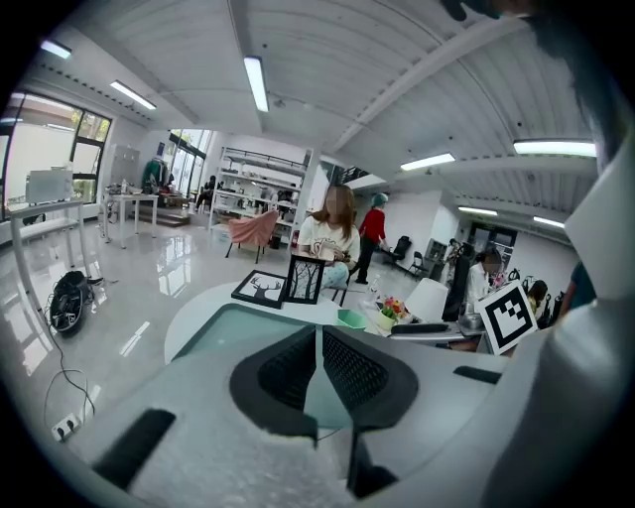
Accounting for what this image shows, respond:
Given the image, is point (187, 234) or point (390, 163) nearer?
point (187, 234)

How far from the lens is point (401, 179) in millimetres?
3674

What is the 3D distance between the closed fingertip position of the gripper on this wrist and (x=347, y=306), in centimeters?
187.9

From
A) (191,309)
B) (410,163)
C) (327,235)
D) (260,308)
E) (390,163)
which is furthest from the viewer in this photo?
(390,163)

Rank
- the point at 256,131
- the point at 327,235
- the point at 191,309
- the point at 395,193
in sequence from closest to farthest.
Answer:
the point at 191,309, the point at 327,235, the point at 256,131, the point at 395,193

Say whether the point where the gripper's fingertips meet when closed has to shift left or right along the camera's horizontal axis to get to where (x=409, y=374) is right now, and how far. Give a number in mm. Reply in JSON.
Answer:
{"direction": "right", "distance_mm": 27}

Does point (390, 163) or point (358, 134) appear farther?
point (390, 163)

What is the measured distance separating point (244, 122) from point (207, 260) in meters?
3.134

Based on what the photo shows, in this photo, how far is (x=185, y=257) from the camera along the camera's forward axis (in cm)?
172.2

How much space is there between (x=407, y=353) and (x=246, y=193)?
367.1 centimetres

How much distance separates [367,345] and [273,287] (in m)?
0.465

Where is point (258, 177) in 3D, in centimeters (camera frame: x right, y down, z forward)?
(-128.0, -166.1, 296.0)

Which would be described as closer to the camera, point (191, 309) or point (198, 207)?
point (191, 309)

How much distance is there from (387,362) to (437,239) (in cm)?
518.6

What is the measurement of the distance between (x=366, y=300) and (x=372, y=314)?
13.9cm

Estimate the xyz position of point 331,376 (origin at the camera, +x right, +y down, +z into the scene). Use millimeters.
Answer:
(10, 88, 88)

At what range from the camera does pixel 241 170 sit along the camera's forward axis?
280.1cm

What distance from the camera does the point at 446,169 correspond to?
236.9cm

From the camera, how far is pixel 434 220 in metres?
3.643

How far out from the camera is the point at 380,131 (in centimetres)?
221.3

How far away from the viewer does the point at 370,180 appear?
4.501m

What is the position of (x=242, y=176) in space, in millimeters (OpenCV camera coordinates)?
(-1588, -1642, 2811)

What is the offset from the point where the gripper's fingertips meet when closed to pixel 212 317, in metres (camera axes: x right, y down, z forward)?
(-0.245, 0.093, 0.177)

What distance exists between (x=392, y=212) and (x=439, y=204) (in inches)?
61.89

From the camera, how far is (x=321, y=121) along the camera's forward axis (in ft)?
7.845

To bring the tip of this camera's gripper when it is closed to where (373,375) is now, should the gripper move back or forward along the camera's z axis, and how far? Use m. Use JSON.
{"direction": "back", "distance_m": 0.055}

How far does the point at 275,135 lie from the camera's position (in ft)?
9.933
